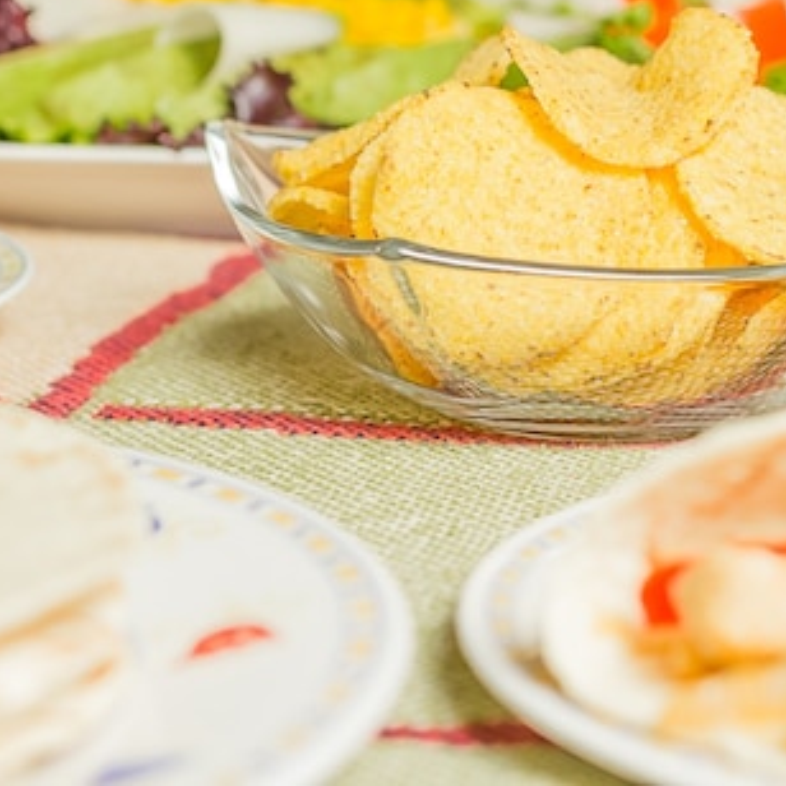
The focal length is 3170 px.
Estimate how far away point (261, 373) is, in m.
0.709
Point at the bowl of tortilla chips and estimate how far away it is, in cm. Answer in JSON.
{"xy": [606, 241], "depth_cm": 63.7}
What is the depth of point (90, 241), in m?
0.842
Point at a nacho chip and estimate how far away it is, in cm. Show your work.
Pixel: (501, 225)
Opposite edges: (435, 95), (562, 350)
Apparent size = sqrt((562 - 435)^2 + (350 - 95)^2) = 285 px
Real size ≈ 5.7 cm
Distance from the camera = focal length * real size / apparent size = 3170 * 5.7 / 285 = 63.4 cm
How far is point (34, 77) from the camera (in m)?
0.880
